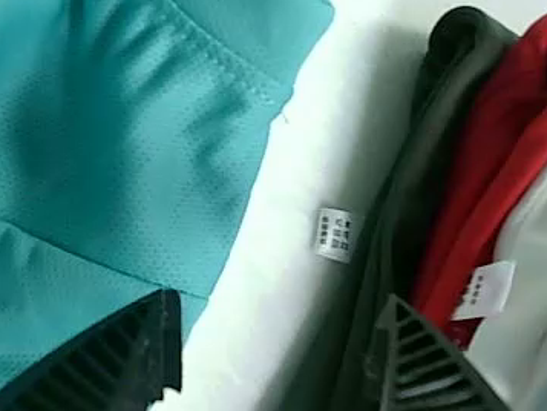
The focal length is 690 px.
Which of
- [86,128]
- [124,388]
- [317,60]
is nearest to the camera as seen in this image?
[124,388]

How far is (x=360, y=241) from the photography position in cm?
19.7

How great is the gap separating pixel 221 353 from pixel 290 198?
0.047m

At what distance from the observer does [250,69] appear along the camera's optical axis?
0.180 m

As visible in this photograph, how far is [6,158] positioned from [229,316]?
69mm

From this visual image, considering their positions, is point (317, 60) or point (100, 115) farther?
point (317, 60)

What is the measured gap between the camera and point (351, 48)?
20.8cm

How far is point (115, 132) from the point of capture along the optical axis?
0.165m

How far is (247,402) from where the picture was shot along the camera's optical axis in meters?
0.181

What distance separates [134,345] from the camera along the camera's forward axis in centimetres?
11.3

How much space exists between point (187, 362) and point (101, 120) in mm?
64

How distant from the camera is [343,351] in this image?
18.5 centimetres

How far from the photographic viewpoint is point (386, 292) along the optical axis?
18.4 centimetres

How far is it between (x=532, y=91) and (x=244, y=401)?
0.366ft

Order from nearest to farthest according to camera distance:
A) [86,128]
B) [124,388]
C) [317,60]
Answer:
1. [124,388]
2. [86,128]
3. [317,60]

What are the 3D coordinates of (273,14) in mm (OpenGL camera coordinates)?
(0, 49, -180)

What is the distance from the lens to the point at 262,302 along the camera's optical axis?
18.6 cm

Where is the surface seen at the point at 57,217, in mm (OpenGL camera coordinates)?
(-51, -3, -160)

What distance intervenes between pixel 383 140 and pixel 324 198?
0.028 metres

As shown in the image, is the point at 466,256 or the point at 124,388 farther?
the point at 466,256

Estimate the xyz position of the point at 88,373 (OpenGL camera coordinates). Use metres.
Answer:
(-0.029, -0.026, -0.105)
